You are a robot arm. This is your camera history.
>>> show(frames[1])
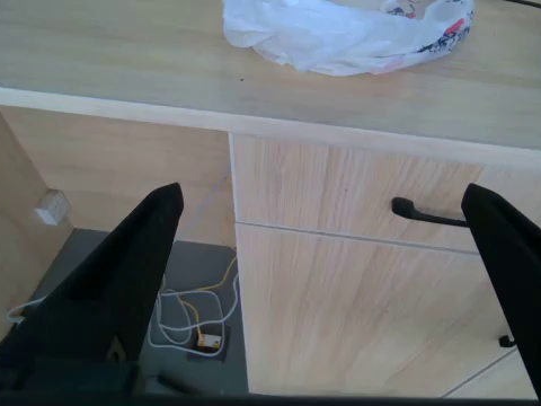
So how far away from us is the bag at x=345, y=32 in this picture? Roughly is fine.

288 mm

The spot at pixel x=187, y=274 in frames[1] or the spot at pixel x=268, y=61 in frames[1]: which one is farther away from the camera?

the spot at pixel x=187, y=274 in frames[1]

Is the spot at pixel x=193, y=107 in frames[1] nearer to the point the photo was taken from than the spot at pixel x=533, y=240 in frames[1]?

nope

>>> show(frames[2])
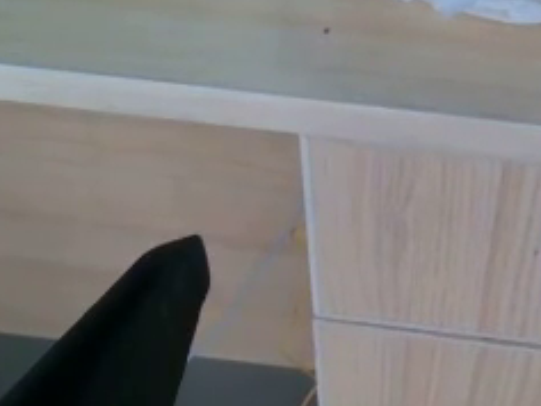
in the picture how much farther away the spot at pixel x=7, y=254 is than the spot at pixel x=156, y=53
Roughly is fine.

931 mm

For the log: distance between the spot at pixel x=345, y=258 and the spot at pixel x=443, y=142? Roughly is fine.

99 mm

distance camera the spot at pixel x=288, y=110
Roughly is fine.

338 mm

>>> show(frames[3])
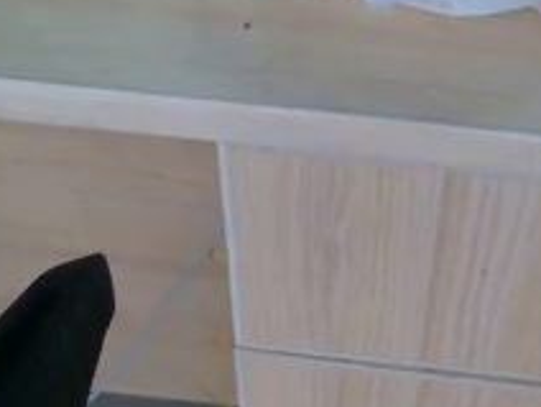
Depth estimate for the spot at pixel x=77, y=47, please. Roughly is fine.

364 mm

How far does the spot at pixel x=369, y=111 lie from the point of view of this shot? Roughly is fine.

328 mm

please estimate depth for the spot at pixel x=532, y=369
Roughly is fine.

409 mm

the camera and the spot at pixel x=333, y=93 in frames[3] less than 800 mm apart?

yep

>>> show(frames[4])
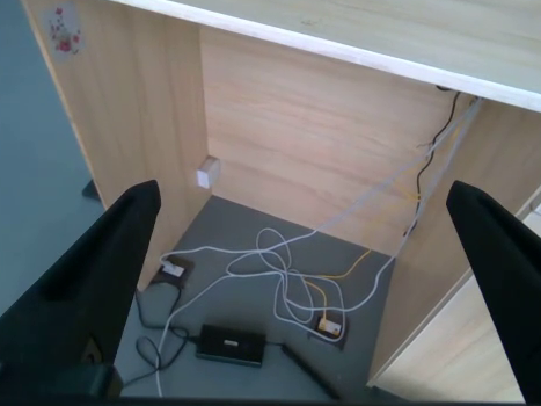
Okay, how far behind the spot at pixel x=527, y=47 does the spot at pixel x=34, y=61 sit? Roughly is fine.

1549 mm

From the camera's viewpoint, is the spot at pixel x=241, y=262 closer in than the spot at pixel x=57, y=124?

yep

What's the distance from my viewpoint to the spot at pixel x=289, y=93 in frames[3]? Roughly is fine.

338 mm

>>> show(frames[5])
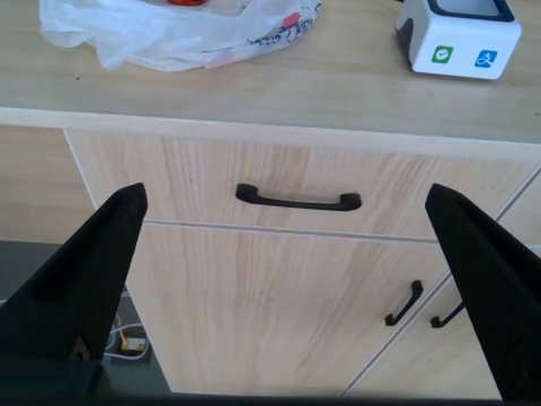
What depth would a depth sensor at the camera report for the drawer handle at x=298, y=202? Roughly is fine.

389 mm

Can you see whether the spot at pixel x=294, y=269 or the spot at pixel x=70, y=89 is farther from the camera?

the spot at pixel x=294, y=269

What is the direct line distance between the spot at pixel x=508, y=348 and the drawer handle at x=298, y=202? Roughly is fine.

303 mm

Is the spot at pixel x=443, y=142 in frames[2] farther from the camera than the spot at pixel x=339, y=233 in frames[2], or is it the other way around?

the spot at pixel x=339, y=233 in frames[2]

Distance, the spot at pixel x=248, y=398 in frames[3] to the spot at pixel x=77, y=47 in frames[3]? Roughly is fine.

209 mm

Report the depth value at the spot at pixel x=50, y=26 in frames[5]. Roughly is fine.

315 mm

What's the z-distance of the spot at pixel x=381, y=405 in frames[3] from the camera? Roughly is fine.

452 mm

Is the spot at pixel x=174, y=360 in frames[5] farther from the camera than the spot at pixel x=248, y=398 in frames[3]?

yep

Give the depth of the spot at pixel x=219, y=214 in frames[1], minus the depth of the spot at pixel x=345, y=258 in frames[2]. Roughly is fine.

832 mm

